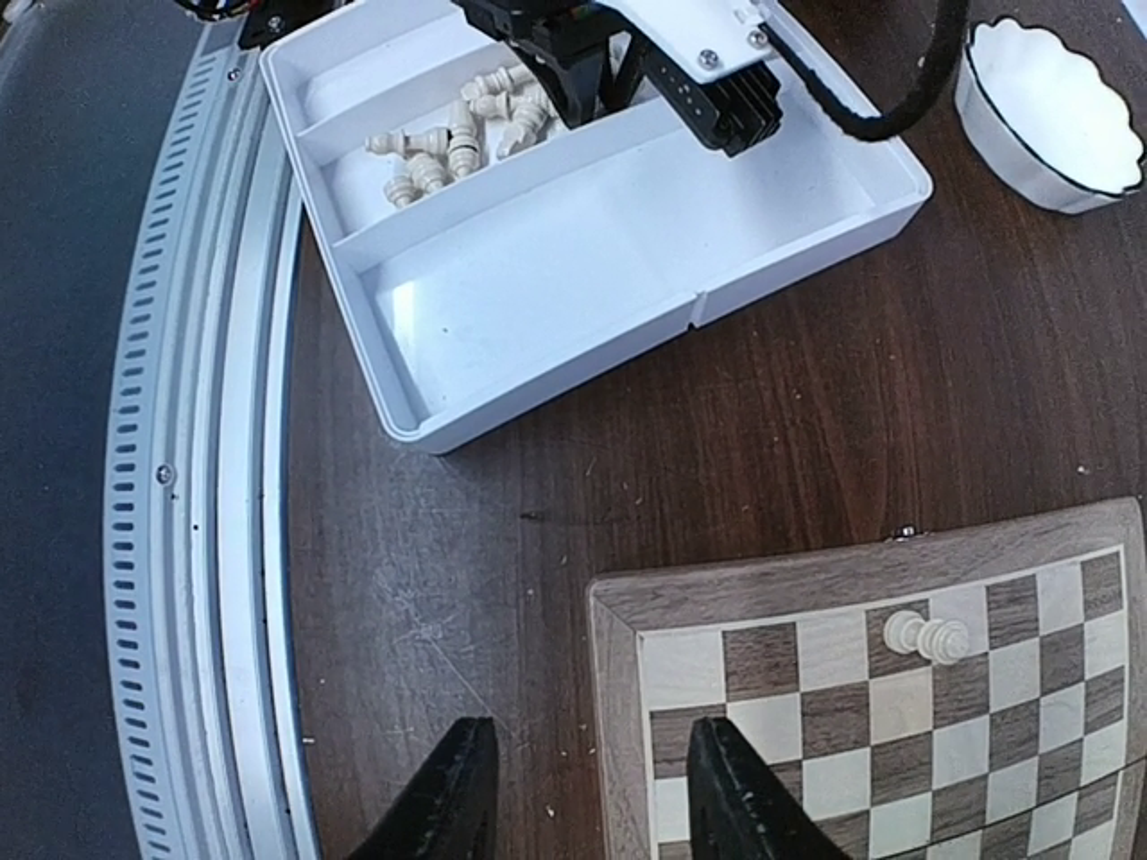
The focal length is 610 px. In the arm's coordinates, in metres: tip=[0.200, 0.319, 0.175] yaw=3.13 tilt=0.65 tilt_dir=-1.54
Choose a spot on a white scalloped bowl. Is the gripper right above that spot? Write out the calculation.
White scalloped bowl: pixel (1049, 126)
Spot straight below the gripper: (602, 651)
Offset right in the image ≈ 0.304 m
Offset up in the image ≈ 0.286 m
Image right, in the arm's axes = (cos(yaw), sin(yaw)) = (cos(3.13), sin(3.13)) = (-1.000, 0.012)
Image up, in the arm's axes = (-sin(yaw), cos(yaw)) = (-0.012, -1.000)
Move = offset right × image right + offset up × image up = 0.304 × (-1.000, 0.012) + 0.286 × (-0.012, -1.000) = (-0.307, -0.282) m
New position = tip + move = (0.200, 0.319) + (-0.307, -0.282) = (-0.107, 0.037) m
Distance to move = √((-0.307)² + (-0.282)²) = 0.417 m
Lined up (within 0.02 m)? 0.417 ≥ 0.02, so no
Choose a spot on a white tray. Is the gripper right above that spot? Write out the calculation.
White tray: pixel (576, 255)
Spot straight below the gripper: (602, 651)
Offset right in the image ≈ -0.009 m
Offset up in the image ≈ 0.177 m
Image right, in the arm's axes = (cos(yaw), sin(yaw)) = (cos(3.13), sin(3.13)) = (-1.000, 0.012)
Image up, in the arm's axes = (-sin(yaw), cos(yaw)) = (-0.012, -1.000)
Move = offset right × image right + offset up × image up = -0.009 × (-1.000, 0.012) + 0.177 × (-0.012, -1.000) = (0.007, -0.177) m
New position = tip + move = (0.200, 0.319) + (0.007, -0.177) = (0.207, 0.142) m
Distance to move = √(0.007² + (-0.177)²) = 0.177 m
Lined up (within 0.02 m)? 0.177 ≥ 0.02, so no
